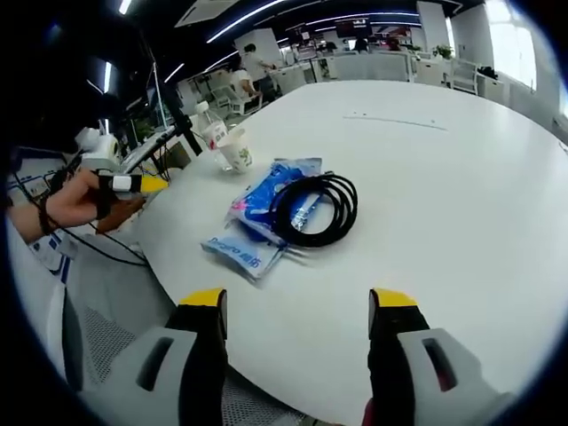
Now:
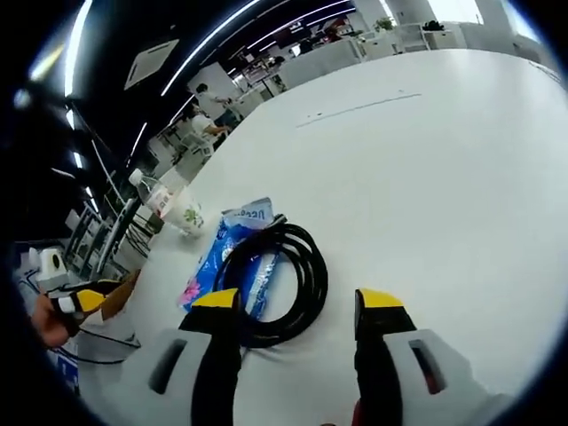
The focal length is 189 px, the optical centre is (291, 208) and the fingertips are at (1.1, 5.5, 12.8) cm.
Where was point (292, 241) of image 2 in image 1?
[336, 188]
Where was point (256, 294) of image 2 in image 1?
[300, 217]
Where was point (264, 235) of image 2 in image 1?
[314, 181]
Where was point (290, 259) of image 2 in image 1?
[332, 200]
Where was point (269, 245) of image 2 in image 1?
[316, 188]
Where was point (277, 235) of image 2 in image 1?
[324, 182]
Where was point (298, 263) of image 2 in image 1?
[337, 206]
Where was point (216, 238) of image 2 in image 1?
[269, 174]
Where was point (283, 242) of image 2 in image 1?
[329, 187]
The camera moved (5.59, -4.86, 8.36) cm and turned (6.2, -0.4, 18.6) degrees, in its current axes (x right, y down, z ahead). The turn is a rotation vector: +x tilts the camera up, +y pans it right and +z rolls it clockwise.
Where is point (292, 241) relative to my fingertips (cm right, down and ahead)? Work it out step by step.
In image 1: (336, 188)
Lens distortion: small
With the camera's turn undone = (336, 188) rotated by (-6.2, 0.4, -18.6) degrees = (332, 195)
Shift in y = 195 - 241 = -46 px
Pixels from centre = 195 - 208 = -13 px
Depth = (focal length * move down - pixels from centre * move ahead) / shift = (189 * (-4.86) - (-13) * 8.36) / (-46) = (-918.54 - (-108.68)) / (-46) = -809.86 / (-46) = 17.6 cm
Right of the camera = (x - centre x) * depth / focal length = (292 - 291) * 17.6 / 189 = 0.1 cm
Down from the camera = (y - centre y) * depth / focal length = (241 - 208) * 17.6 / 189 = 3.1 cm
Offset = (right, down, depth) - fingertips = (0.1, 3.1, 17.6) - (1.1, 5.5, 12.8) = (-1.0, -2.4, 4.8) cm
Is that point where the fingertips would close? no
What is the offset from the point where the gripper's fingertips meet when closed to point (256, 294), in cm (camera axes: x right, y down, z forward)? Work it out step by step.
In image 1: (300, 217)
Lens distortion: too large to triangulate
Estimated depth ~ 16.1 cm
Right of the camera ~ -3.3 cm
Down from the camera ~ 8.0 cm
Offset = (right, down, depth) - fingertips = (-3.3, 8.0, 16.1) - (1.1, 5.5, 12.8) = (-4.4, 2.5, 3.3) cm
Is that point where the fingertips would close? no
